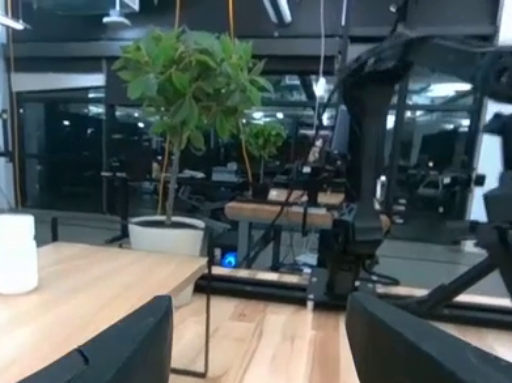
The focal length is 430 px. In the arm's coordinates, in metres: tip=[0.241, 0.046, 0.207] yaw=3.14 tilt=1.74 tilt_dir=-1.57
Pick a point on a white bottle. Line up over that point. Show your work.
White bottle: at (11, 228)
Where the gripper would land: below the picture
Offset right in the picture ≈ -0.168 m
Offset up in the picture ≈ 0.215 m
Picture right, in the arm's axes = (cos(yaw), sin(yaw)) = (cos(3.14), sin(3.14)) = (-1.000, 0.002)
Picture up, in the arm's axes = (-sin(yaw), cos(yaw)) = (-0.002, -1.000)
Move = offset right · picture right + offset up · picture up = -0.168 · (-1.000, 0.002) + 0.215 · (-0.002, -1.000) = (0.168, -0.215) m
Target = tip + move = (0.241, 0.046) + (0.168, -0.215) = (0.409, -0.169) m
Distance to move = √(0.168² + (-0.215)²) = 0.273 m
Already lined up (within 0.02 m)? 0.273 ≥ 0.02, so no
